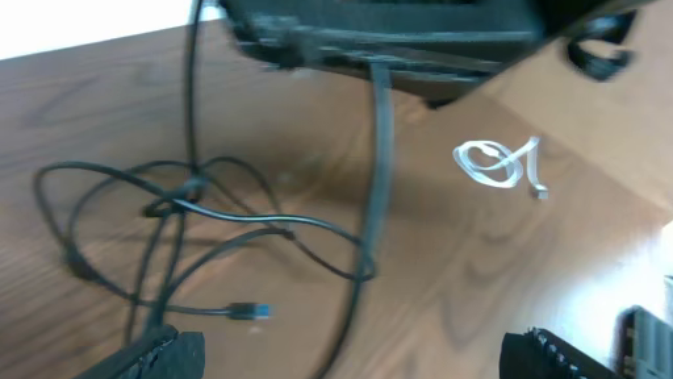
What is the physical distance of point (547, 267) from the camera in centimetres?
54.1

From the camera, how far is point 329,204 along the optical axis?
1.608 feet

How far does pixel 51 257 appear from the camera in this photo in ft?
1.131

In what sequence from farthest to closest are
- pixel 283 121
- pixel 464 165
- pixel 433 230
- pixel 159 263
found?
pixel 464 165, pixel 283 121, pixel 433 230, pixel 159 263

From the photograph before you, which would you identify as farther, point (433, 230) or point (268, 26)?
point (433, 230)

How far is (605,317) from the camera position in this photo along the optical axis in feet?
1.669

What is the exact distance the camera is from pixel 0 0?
45.4 centimetres

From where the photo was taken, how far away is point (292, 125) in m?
0.575

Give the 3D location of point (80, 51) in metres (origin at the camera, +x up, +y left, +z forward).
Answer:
(0.168, 0.314, 0.541)

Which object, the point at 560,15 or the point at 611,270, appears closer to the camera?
the point at 560,15

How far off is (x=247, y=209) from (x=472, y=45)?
36.1cm

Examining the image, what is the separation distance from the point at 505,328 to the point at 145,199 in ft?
1.279

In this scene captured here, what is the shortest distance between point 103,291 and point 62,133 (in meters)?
0.191

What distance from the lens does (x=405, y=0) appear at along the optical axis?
0.109 metres

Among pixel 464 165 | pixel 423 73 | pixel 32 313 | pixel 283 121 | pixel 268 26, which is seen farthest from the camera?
pixel 464 165

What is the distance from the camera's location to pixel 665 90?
0.708 meters

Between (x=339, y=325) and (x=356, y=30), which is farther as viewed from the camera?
(x=339, y=325)

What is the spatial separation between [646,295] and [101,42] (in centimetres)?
80.9

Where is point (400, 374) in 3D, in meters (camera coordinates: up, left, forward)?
(-0.163, -0.056, 0.368)

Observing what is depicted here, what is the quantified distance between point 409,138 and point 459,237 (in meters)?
0.190

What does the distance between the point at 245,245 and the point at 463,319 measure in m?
0.235

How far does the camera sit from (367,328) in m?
0.390

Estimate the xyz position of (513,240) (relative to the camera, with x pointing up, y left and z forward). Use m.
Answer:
(-0.068, -0.236, 0.558)
